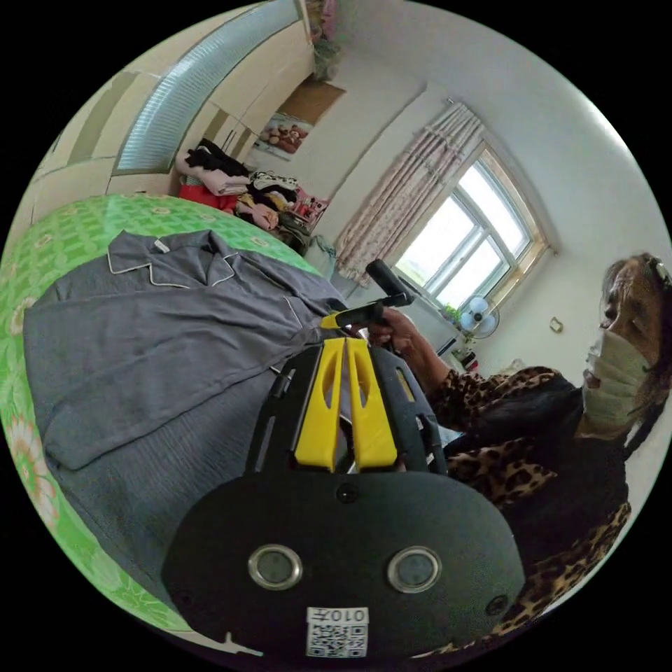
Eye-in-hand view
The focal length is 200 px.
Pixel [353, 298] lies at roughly 7.8 feet from the camera.
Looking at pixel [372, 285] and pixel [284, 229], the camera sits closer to pixel [284, 229].
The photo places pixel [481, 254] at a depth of 7.6 feet.
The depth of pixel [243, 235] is 1.9 feet.
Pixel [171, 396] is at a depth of 0.5 feet.
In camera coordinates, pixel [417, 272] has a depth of 8.4 feet.
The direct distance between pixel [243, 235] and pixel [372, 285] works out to 6.0 feet.
